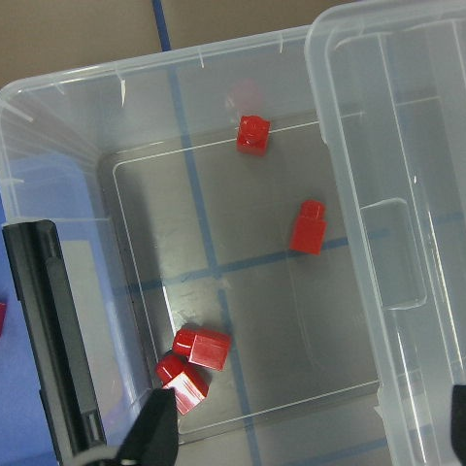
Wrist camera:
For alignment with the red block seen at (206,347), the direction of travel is left.
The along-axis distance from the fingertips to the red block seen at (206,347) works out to 0.29 meters.
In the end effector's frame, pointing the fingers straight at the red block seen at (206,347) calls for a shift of 0.09 meters left and 0.09 meters down.
